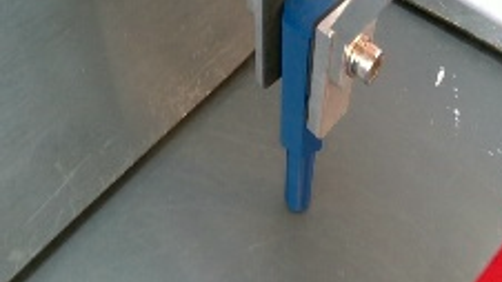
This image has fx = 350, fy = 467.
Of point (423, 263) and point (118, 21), point (118, 21) is higher.
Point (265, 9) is 9.9 centimeters above the tabletop.
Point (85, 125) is 3.1 centimeters above the tabletop.
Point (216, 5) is 3.4 centimeters above the tabletop.
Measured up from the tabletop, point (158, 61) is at 3.2 centimeters.
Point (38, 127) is 4.1 centimeters above the tabletop.
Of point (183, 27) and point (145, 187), point (183, 27) is higher.
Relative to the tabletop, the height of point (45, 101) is 4.6 centimeters.
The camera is 17.7 centimeters above the tabletop.
